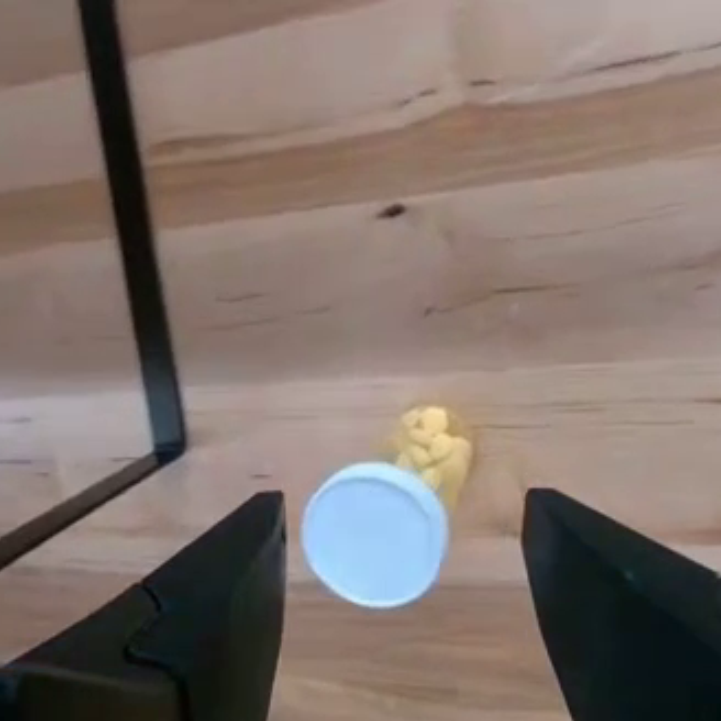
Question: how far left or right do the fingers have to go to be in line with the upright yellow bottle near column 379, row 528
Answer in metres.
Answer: Looks like 0.005 m to the left.

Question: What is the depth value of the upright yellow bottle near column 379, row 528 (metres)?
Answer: It's roughly 0.129 m from the lens.

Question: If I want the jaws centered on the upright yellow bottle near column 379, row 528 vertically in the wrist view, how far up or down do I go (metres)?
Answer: Just 0.012 m down.

